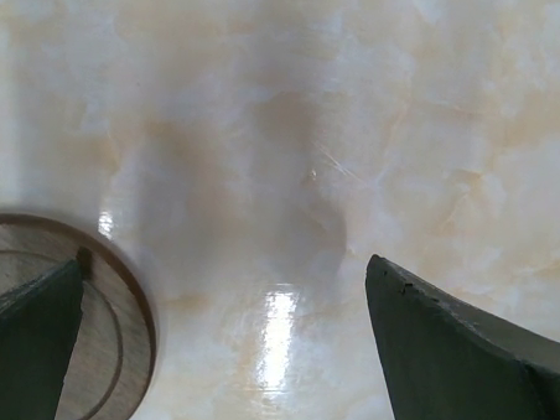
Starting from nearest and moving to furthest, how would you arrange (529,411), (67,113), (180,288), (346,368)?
(529,411), (67,113), (180,288), (346,368)

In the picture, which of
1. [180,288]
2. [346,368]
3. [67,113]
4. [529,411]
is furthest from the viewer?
[346,368]

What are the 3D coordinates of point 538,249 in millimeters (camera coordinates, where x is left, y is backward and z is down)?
(-95, -187, 15)

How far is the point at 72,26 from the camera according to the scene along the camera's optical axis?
0.136 metres

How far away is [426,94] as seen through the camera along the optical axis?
0.535 ft

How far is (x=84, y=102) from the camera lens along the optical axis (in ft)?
0.464

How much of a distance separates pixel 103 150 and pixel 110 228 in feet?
0.083

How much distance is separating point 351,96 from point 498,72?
5.1cm

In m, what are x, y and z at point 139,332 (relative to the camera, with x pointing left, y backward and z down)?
(0.046, -0.157, 0.040)

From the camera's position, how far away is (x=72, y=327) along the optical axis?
0.134 m

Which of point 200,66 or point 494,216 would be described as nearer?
point 200,66

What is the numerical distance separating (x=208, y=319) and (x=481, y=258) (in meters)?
0.101

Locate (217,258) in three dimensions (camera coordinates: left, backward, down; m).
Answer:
(0.021, -0.162, 0.016)

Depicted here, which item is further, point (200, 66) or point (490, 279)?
point (490, 279)

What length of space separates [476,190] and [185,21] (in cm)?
11.4

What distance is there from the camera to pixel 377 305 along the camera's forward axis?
141mm

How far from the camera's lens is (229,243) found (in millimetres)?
162

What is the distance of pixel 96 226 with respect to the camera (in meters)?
0.151

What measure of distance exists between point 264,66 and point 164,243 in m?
0.065

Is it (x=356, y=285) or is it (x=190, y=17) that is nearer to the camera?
(x=190, y=17)

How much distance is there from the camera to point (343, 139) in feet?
0.528

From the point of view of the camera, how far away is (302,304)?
6.81 inches
